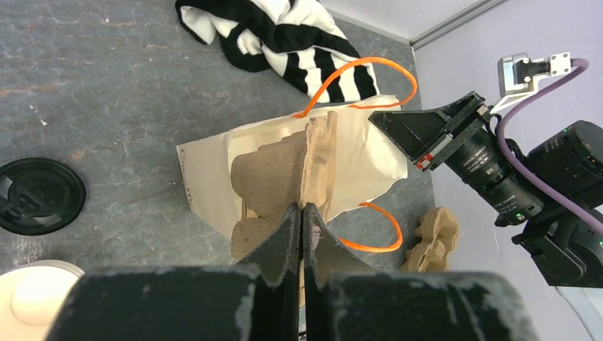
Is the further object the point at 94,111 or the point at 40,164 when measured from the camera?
the point at 94,111

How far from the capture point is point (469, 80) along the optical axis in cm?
84.2

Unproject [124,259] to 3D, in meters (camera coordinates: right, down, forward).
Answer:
(-0.263, 0.127, 0.441)

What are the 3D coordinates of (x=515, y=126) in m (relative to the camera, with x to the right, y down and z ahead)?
(0.517, -0.112, 0.752)

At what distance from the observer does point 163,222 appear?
0.478 metres

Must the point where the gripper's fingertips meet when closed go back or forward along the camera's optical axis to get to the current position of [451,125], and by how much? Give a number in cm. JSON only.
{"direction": "forward", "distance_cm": 19.0}

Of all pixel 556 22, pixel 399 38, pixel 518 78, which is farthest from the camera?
pixel 399 38

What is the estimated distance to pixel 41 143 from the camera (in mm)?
408

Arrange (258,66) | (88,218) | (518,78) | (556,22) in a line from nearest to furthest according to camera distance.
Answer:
(518,78)
(88,218)
(258,66)
(556,22)

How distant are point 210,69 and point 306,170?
49.0 cm

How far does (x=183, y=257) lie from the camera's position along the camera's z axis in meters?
0.486

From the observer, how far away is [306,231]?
107 millimetres

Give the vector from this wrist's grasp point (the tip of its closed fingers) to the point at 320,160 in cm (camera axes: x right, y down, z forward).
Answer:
(0.9, -2.4, 0.3)

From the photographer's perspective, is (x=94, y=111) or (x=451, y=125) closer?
(x=451, y=125)

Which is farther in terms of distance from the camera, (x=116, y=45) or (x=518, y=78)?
(x=116, y=45)

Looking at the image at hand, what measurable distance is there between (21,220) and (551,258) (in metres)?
0.598

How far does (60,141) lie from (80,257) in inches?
6.40

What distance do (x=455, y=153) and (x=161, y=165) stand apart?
0.423m

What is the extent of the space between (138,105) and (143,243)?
214 millimetres

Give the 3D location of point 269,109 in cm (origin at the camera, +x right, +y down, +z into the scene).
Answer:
(-7.3, -12.6, 61.7)

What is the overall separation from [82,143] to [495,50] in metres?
0.925

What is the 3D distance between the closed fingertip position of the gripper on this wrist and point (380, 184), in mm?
249

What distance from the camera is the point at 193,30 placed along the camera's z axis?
0.538 meters

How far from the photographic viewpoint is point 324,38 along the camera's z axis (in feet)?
2.286

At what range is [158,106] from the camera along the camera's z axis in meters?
0.499

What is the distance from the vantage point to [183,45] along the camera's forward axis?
538 mm

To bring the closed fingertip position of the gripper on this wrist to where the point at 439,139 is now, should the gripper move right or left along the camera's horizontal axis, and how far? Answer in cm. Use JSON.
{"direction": "right", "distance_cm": 14.9}
